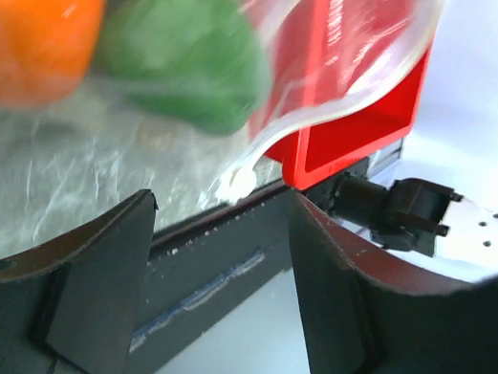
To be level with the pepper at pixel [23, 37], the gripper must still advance 1.5 centimetres.
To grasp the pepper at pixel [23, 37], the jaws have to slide left.
